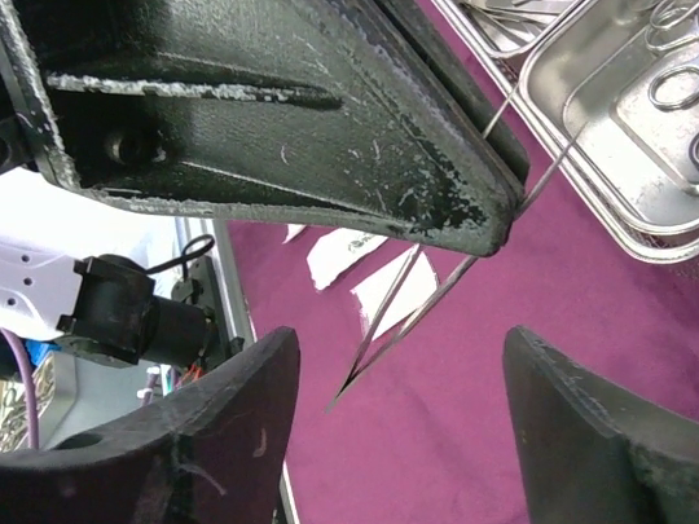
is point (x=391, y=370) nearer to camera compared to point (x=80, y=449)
No
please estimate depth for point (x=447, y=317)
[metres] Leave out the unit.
0.377
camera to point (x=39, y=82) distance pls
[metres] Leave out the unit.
0.097
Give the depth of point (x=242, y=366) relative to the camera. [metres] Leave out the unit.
0.112
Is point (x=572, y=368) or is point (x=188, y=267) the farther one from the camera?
point (x=188, y=267)
